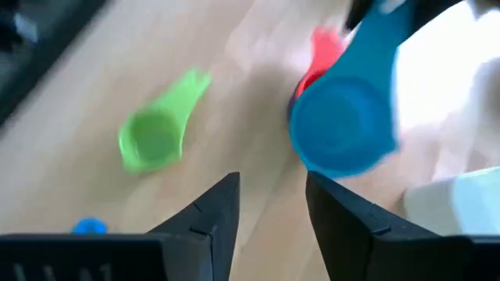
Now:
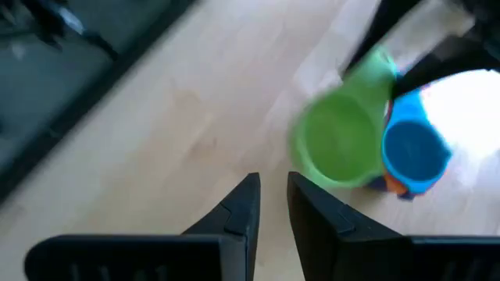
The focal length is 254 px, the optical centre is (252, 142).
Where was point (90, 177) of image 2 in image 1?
[27, 165]
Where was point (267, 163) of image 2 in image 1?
[203, 132]
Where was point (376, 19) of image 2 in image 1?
moved
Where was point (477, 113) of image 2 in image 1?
[407, 63]
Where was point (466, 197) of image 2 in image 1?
[401, 142]
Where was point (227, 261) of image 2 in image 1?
on the gripper
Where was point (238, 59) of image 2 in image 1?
[167, 37]
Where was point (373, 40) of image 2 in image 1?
moved
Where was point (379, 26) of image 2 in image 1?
moved
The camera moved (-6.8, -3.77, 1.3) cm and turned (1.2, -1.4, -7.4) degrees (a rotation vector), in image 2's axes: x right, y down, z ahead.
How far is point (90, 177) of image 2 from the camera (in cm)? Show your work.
In image 1: (27, 165)
Lens distortion: small
Corrected for the turn = (27, 165) rotated by (-1.2, 1.4, 7.4) degrees = (36, 142)
Shift in x = 36 - 90 = -54 px
Pixels from centre = 36 - 252 = -216 px
Depth = (focal length · move right - pixels from centre · move ahead) / shift = (254 · (-6.8) - (-216) · 1.3) / (-54) = (-1727.2 - (-280.8)) / (-54) = -1446.4 / (-54) = 26.8 cm
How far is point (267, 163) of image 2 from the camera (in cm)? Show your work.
In image 1: (203, 132)
Lens distortion: small
Corrected for the turn = (203, 132) rotated by (-1.2, 1.4, 7.4) degrees = (211, 132)
Shift in x = 211 - 267 = -56 px
Pixels from centre = 211 - 252 = -41 px
Depth = (focal length · move right - pixels from centre · move ahead) / shift = (254 · (-6.8) - (-41) · 1.3) / (-56) = (-1727.2 - (-53.3)) / (-56) = -1673.9 / (-56) = 29.9 cm
